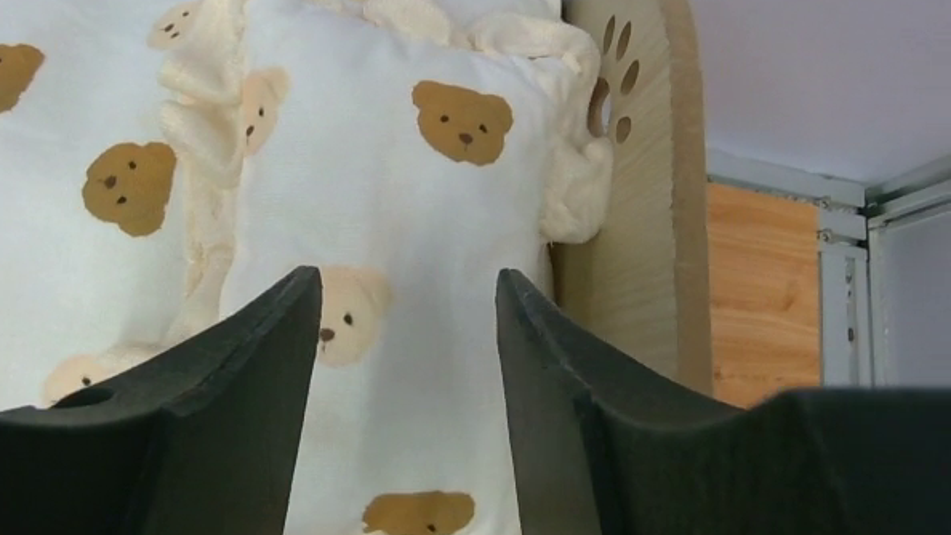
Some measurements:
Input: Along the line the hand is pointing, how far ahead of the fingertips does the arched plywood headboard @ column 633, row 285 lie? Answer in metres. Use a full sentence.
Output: Measured along the approach axis, the fingertips are short of the arched plywood headboard @ column 633, row 285 by 0.047 metres.
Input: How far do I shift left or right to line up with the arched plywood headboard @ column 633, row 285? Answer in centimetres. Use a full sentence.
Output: The sideways correction needed to align the end effector with the arched plywood headboard @ column 633, row 285 is 8.2 centimetres to the right.
